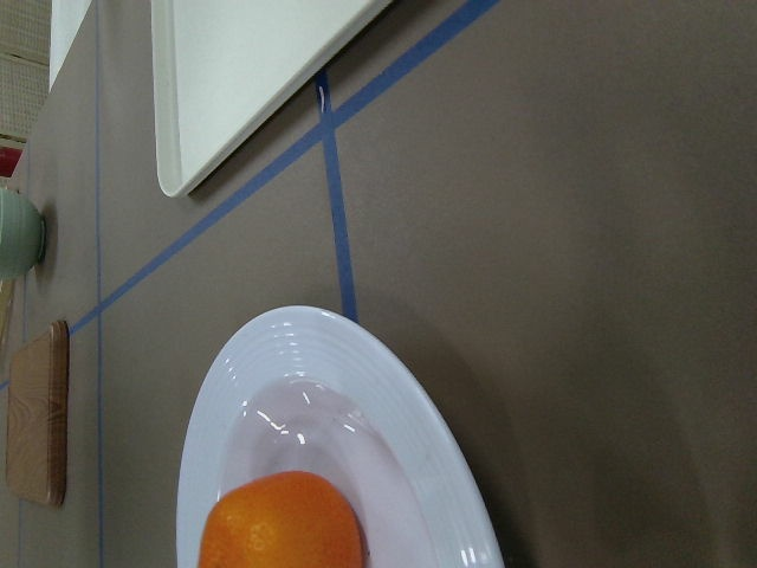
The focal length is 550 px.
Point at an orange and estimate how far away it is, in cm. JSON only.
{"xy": [288, 520], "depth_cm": 21.1}
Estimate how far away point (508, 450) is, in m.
0.192
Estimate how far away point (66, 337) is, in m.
0.653
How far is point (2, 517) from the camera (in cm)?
91.7
